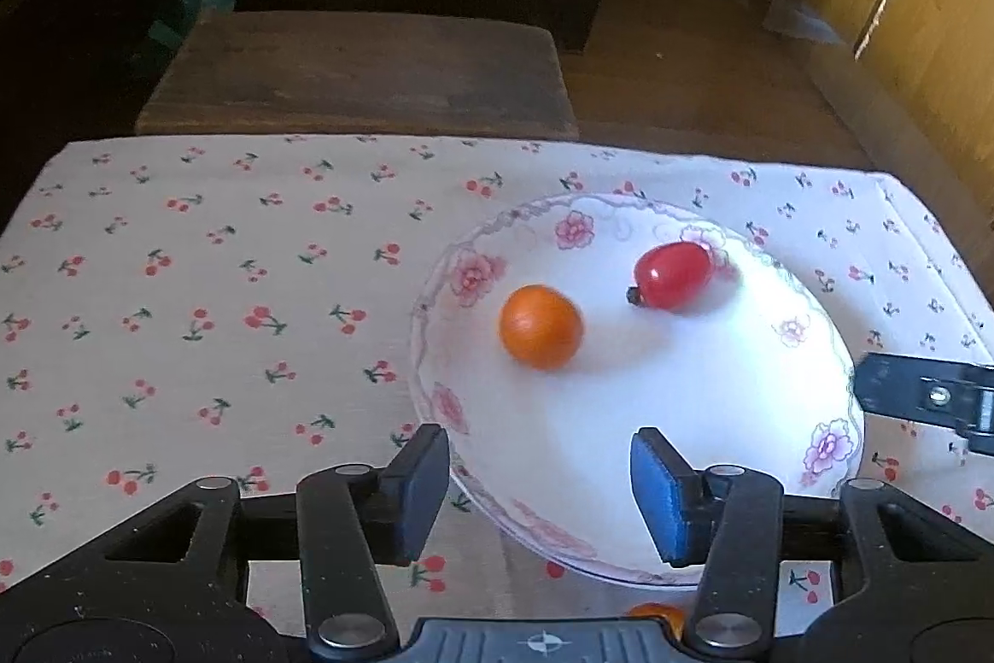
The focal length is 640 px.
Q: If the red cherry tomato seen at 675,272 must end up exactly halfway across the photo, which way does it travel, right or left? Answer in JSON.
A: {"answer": "left"}
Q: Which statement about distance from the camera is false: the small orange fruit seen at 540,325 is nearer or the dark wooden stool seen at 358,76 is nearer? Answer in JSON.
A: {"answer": "the dark wooden stool is nearer"}
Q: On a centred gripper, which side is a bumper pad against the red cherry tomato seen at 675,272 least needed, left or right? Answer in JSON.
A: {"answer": "left"}
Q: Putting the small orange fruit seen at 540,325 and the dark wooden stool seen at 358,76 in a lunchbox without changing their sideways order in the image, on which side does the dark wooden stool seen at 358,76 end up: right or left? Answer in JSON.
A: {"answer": "left"}
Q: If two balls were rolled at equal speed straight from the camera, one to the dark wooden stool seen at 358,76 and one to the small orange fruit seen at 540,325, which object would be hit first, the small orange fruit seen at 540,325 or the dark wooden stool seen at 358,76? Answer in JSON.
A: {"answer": "the small orange fruit"}
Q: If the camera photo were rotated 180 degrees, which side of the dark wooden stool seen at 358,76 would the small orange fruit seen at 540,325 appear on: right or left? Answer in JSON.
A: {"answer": "left"}
